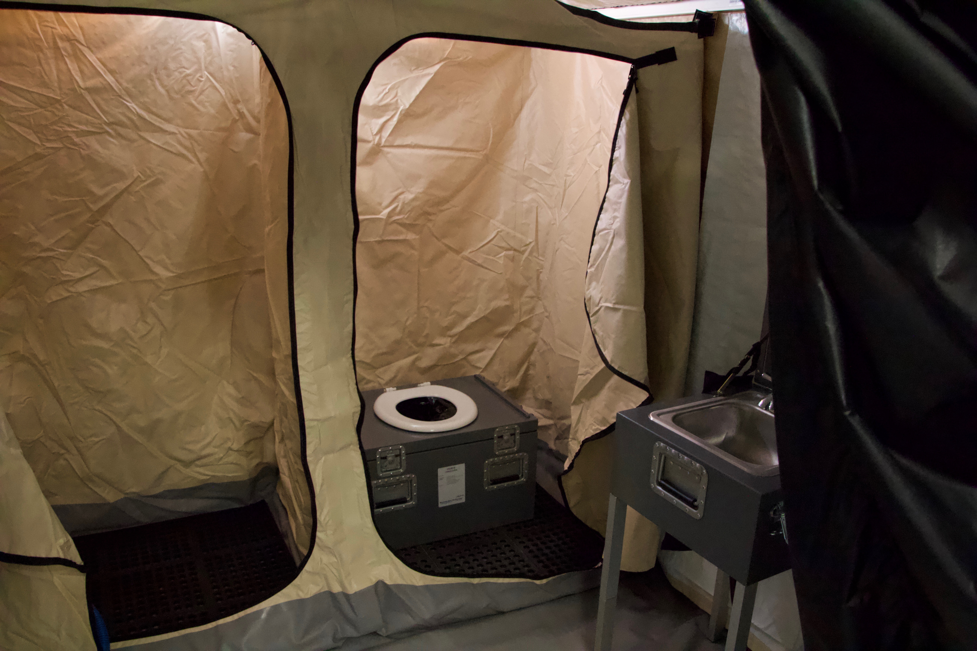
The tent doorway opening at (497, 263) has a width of 1.01 metres.
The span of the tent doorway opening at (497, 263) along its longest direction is 1.89 metres.
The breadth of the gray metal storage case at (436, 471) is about 0.55 metres.
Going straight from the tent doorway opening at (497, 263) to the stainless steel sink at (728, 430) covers 1.19 metres.
